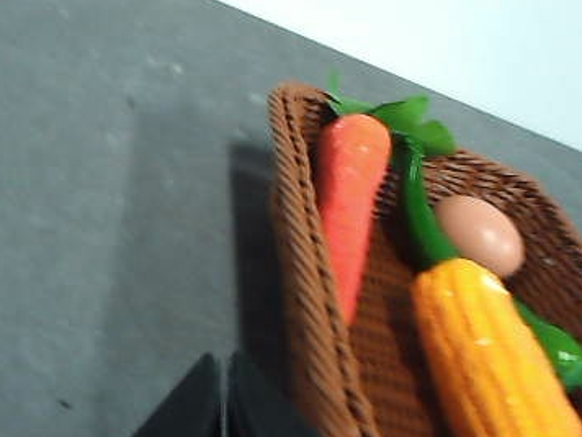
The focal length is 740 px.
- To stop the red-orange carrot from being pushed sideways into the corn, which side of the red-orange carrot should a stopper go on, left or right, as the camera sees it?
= right
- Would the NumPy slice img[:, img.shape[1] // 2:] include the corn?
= yes
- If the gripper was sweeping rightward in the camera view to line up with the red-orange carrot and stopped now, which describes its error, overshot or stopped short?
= stopped short
